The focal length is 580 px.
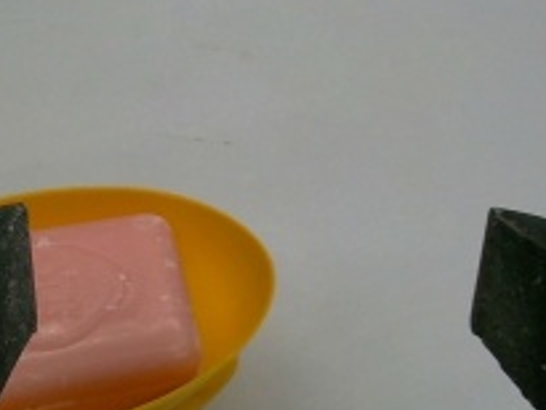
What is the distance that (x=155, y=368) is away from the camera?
0.150 m

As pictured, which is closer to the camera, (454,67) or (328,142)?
(328,142)

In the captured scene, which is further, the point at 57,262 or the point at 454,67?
the point at 454,67

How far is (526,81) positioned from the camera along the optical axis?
0.344 metres

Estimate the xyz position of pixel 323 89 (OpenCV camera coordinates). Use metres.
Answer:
(0.026, -0.061, 0.313)

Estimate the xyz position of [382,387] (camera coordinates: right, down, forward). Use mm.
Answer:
(38, 65, 214)

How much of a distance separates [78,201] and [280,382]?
0.096 metres

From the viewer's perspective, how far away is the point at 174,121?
0.280 metres

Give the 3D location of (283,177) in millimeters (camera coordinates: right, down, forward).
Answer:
(4, -13, 269)

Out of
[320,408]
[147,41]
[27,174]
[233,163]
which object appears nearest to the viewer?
[320,408]

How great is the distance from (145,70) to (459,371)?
205 millimetres

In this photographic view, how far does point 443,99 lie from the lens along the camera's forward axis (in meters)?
0.322

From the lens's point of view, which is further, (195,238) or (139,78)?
(139,78)

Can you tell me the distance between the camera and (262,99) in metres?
0.300

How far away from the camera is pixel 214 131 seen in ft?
0.919

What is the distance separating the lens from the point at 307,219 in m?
0.256

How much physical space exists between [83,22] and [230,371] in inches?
9.47

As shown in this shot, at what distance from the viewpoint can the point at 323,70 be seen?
322 millimetres

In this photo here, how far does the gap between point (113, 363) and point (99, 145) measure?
0.461ft

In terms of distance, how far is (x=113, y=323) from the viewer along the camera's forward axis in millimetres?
151

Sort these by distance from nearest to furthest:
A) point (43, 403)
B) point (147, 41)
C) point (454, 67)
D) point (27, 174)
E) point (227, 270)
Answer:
1. point (43, 403)
2. point (227, 270)
3. point (27, 174)
4. point (147, 41)
5. point (454, 67)

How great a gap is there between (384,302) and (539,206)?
0.098m

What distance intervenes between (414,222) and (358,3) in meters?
0.170
